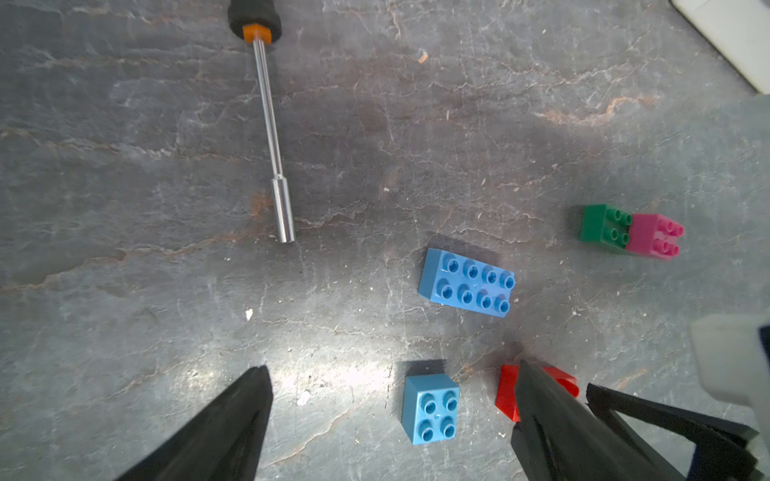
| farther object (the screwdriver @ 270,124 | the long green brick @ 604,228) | long green brick |
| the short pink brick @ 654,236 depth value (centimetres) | 22.2 |
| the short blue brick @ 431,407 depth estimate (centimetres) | 17.2 |
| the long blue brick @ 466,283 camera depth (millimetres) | 180 |
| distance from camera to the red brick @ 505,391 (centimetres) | 21.1 |
